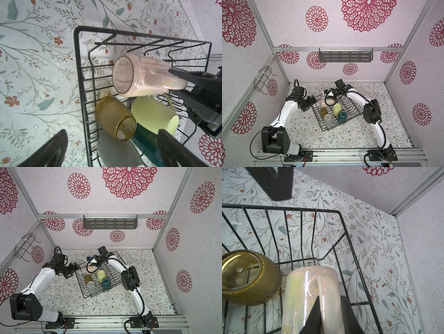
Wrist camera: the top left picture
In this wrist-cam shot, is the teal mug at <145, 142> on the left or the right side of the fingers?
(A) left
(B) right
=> B
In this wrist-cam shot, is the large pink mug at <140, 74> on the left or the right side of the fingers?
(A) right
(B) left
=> A
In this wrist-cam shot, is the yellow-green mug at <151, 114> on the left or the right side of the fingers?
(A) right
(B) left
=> A
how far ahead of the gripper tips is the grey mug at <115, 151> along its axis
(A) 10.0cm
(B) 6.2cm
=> B
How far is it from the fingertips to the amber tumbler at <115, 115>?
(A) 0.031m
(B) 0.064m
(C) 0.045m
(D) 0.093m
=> D
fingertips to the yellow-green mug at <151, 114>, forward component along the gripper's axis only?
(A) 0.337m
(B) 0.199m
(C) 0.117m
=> C
